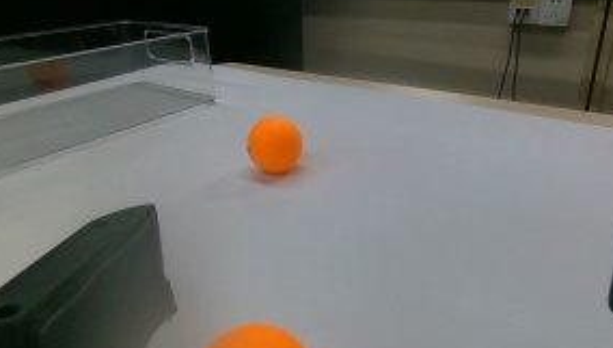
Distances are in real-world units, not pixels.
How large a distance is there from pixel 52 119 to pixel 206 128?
0.123m

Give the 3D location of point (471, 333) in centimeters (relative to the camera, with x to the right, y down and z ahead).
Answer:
(6.9, 6.7, 19.0)

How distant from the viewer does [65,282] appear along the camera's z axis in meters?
0.067

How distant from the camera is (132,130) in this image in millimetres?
451

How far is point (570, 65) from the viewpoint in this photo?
1.355m

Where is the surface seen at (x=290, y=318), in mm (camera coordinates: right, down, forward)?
(-7, 64, 208)

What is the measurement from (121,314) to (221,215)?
0.725 ft

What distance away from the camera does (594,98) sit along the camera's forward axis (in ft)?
4.388

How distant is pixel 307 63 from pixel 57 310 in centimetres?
197.3

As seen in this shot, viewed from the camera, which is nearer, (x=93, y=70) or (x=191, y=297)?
(x=191, y=297)

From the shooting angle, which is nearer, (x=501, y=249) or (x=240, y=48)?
(x=501, y=249)

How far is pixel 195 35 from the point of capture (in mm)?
471

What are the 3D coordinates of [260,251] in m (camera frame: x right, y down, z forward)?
(-0.025, 0.043, 0.258)

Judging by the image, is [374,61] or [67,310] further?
[374,61]

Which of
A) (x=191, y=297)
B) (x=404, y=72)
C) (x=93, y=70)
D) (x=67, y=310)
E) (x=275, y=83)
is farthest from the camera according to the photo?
(x=404, y=72)

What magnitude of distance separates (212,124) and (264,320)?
0.923ft

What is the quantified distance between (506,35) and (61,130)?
54.39 inches

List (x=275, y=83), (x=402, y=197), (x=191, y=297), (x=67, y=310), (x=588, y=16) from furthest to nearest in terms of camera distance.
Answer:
(x=588, y=16) → (x=275, y=83) → (x=402, y=197) → (x=191, y=297) → (x=67, y=310)

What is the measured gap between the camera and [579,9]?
1289 millimetres

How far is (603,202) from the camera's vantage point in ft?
0.906

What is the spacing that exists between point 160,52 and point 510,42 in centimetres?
129.0

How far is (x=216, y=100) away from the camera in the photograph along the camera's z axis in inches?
20.93

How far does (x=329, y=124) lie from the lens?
435 millimetres
